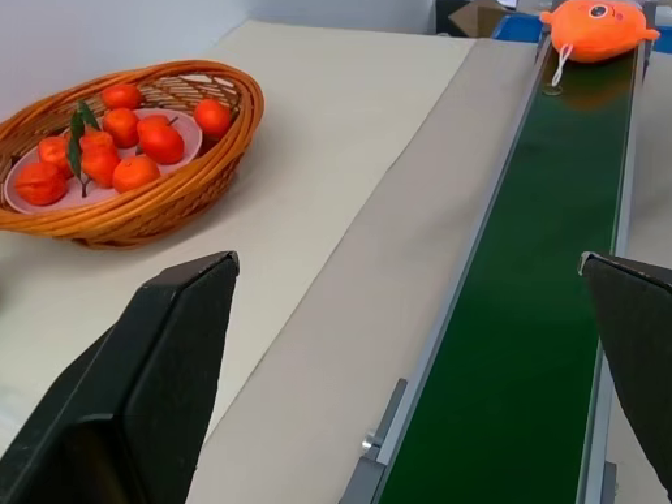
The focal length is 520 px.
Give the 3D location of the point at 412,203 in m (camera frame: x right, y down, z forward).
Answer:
(0.069, -0.044, 0.462)

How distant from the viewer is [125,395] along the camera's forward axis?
6.1cm

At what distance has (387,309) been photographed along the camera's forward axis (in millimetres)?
382

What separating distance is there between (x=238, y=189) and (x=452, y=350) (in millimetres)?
301

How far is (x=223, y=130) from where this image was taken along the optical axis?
1.657 ft

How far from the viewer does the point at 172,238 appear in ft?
1.514

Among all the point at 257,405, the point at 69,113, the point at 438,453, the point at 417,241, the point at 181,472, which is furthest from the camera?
the point at 69,113

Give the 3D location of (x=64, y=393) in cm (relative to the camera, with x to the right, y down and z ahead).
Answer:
(-3.2, 1.7, 6.3)

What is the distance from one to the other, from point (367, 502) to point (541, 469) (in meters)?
0.077

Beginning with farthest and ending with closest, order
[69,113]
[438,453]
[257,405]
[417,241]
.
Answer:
[69,113]
[417,241]
[257,405]
[438,453]

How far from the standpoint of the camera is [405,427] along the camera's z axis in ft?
0.812

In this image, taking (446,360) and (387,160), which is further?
(387,160)

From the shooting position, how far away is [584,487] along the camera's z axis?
0.212 metres

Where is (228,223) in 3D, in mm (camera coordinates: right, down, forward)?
(-96, -26, 469)

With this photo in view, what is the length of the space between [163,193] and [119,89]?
22.9cm

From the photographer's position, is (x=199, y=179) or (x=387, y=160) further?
(x=387, y=160)

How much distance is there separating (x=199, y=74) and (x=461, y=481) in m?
0.500

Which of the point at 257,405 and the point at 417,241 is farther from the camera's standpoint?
the point at 417,241

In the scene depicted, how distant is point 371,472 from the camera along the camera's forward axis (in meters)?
0.233

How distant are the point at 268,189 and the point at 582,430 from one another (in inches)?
13.88

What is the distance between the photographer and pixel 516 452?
8.98 inches

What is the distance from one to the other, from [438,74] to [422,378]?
469 millimetres

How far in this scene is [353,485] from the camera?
22.9 centimetres
